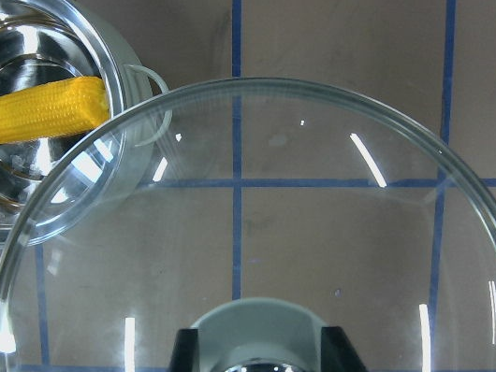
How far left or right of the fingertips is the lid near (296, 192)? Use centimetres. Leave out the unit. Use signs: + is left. -6.8
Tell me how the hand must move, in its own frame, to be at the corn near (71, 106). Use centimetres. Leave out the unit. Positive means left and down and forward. [15.9, -11.7, 26.0]
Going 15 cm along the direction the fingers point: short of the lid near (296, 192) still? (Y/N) Y
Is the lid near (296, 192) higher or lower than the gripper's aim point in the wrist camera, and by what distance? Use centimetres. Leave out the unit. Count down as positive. -2.6
